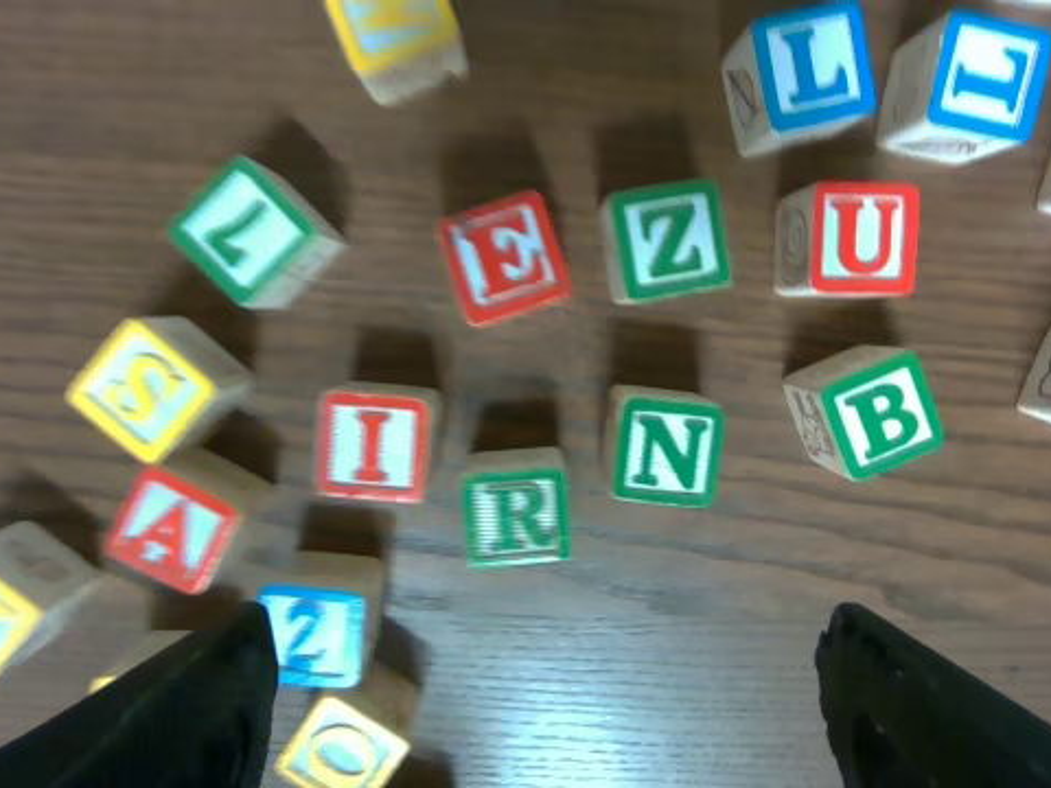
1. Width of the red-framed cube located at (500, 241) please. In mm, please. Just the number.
30
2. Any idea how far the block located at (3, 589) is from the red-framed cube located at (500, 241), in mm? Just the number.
171
